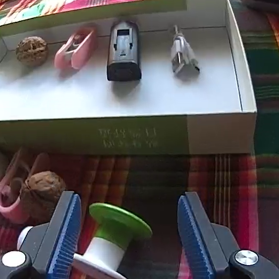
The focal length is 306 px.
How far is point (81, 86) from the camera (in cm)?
24.9
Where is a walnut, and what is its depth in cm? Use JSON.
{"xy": [31, 50], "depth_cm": 27.0}
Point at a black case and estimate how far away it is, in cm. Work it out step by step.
Location: (124, 50)
Opposite edges: (108, 52), (139, 50)
Apparent size = √((139 - 108)² + (52 - 50)²) = 31 px
Actual size ≈ 2.5 cm
Distance = focal length × actual size / apparent size = 306 × 2.5 / 31 = 24.7 cm
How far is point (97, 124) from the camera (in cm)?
17.1
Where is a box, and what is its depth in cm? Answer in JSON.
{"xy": [139, 138], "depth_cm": 17.5}
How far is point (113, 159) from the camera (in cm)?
19.3
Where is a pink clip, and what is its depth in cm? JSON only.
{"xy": [76, 46], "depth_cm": 26.9}
